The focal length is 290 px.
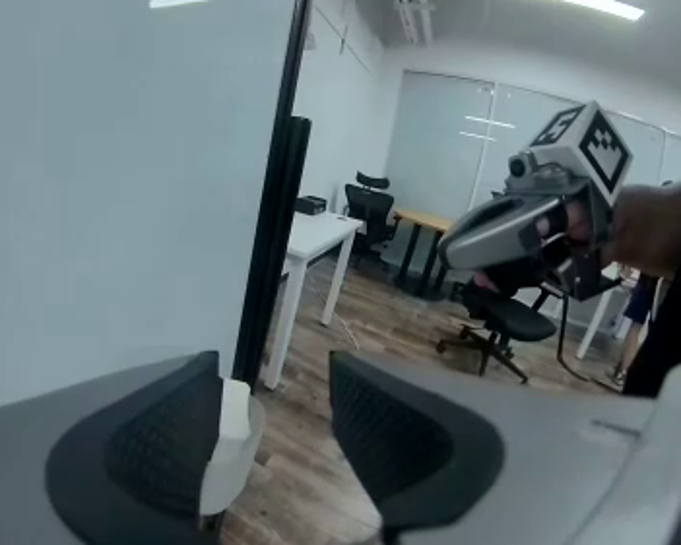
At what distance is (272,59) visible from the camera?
0.164m

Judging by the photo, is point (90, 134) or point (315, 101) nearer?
point (90, 134)

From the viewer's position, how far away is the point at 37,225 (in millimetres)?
70

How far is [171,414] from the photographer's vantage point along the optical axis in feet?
0.226

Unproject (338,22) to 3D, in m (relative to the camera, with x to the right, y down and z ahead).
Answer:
(0.095, -2.012, 1.882)

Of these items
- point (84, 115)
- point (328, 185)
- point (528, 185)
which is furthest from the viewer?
point (328, 185)

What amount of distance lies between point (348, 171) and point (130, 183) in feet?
10.396

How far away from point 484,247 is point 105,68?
0.271 m

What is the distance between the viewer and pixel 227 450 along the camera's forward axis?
0.590 ft

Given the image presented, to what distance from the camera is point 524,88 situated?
2871 mm

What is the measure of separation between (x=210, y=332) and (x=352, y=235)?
1.735m

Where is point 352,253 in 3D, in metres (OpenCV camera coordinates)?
(0.145, -0.233, 3.635)

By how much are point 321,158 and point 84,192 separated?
2.491 m

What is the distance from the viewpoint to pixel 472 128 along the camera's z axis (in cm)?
319.4

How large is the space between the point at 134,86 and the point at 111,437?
125mm

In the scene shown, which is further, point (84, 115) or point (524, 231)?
point (524, 231)

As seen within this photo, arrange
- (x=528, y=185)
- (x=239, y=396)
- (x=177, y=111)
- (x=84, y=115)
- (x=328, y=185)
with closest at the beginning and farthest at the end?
(x=84, y=115) → (x=177, y=111) → (x=239, y=396) → (x=528, y=185) → (x=328, y=185)

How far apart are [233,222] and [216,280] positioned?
0.045 meters

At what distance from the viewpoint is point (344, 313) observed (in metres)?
2.401

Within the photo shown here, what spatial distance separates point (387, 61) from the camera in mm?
3160

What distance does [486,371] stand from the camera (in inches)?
82.66

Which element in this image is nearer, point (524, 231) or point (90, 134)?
point (90, 134)

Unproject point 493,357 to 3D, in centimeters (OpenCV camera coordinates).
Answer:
(118.3, 67.4, 227.2)
